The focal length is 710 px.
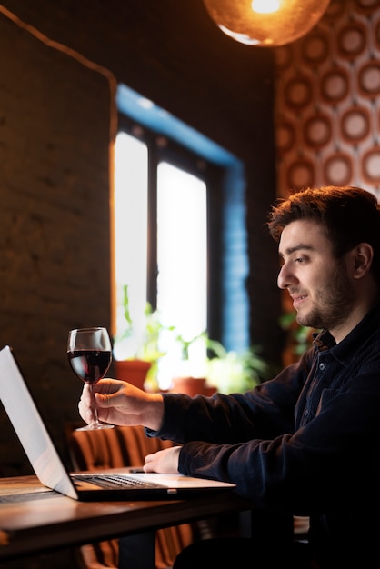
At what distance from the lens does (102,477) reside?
1.36 metres

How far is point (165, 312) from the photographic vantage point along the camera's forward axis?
13.8 ft

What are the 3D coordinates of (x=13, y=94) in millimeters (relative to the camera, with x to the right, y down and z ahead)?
(-696, -746, 2812)

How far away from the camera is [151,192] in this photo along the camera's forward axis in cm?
414

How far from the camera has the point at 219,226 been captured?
4.82 m

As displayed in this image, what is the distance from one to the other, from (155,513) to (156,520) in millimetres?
12

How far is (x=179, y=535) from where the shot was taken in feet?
7.21

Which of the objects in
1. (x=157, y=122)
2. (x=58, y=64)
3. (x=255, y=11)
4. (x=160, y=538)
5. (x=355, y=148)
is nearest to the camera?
(x=160, y=538)

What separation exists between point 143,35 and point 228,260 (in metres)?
1.62

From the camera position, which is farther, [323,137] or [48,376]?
[323,137]

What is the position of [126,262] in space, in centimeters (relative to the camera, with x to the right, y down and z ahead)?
(-34, -12, 389)

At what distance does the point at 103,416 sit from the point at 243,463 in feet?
1.33

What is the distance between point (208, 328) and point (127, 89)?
67.7 inches

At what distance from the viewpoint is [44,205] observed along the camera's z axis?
2.90 metres

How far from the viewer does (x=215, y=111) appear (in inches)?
175

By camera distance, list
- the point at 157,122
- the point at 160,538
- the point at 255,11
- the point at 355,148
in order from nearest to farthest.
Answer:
the point at 160,538
the point at 255,11
the point at 157,122
the point at 355,148

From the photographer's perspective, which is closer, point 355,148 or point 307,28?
point 307,28

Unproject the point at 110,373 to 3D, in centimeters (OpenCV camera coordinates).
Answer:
(-35, 39, 318)

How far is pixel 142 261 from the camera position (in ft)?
13.2

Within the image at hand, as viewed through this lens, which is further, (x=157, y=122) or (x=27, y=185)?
(x=157, y=122)

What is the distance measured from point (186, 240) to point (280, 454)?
10.8 ft

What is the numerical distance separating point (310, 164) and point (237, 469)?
13.7 feet

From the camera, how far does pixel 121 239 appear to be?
12.7 feet
